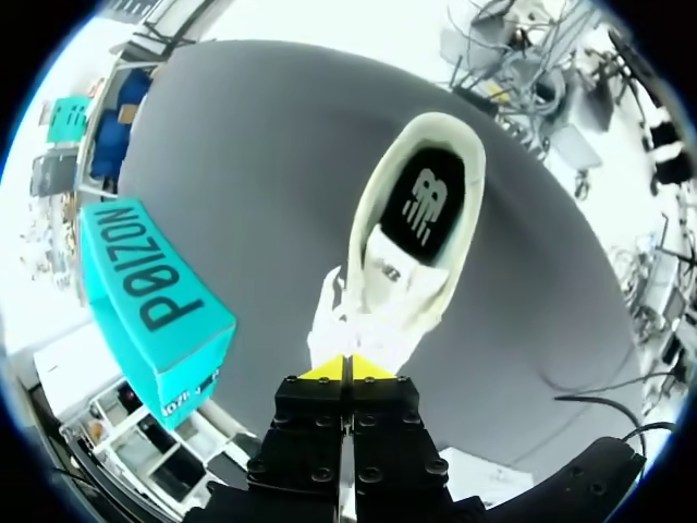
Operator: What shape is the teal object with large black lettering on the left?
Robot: It is a rectangular box.
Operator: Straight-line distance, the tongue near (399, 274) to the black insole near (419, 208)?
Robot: 7 centimeters
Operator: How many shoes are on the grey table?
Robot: Just one
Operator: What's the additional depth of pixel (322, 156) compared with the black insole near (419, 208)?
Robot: 5 centimeters
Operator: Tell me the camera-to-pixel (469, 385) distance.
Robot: 24 centimeters
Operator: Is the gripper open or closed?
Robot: The gripper is closed, with its yellow tips together.
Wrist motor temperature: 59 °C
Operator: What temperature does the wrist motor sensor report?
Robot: 59 °C
